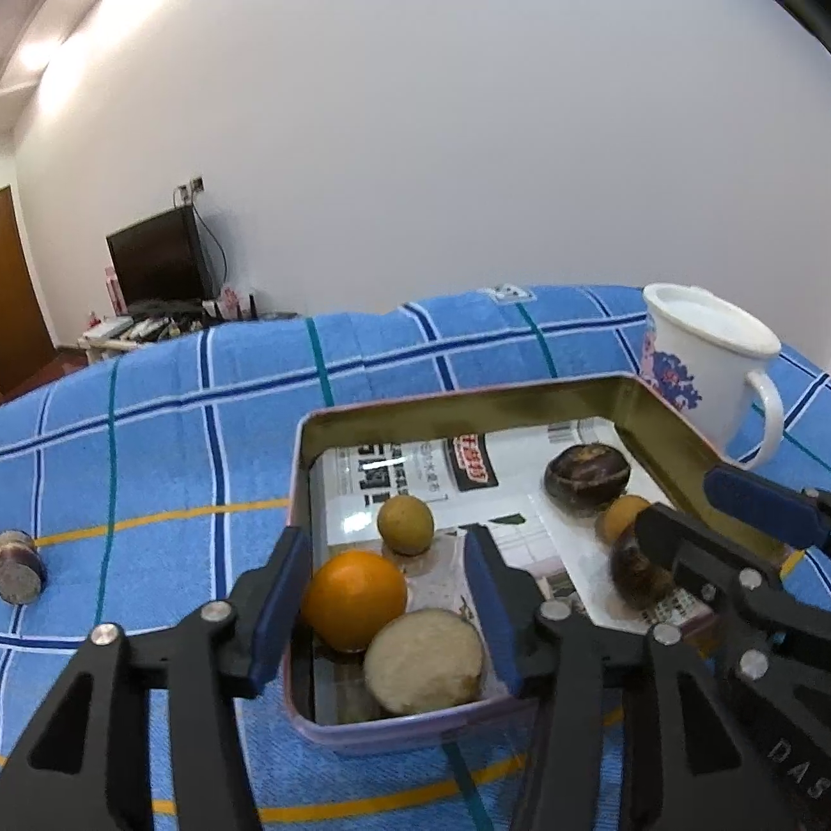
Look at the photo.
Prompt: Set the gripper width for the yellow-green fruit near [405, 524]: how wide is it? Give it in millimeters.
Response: 25 millimeters

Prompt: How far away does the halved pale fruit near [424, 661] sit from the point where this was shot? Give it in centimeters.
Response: 9.7 centimeters

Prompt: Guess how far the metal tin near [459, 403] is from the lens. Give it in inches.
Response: 8.2 inches

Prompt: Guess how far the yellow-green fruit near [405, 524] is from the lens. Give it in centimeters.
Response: 16.7 centimeters

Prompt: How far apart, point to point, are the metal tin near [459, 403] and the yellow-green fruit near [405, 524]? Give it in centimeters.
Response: 7.6 centimeters

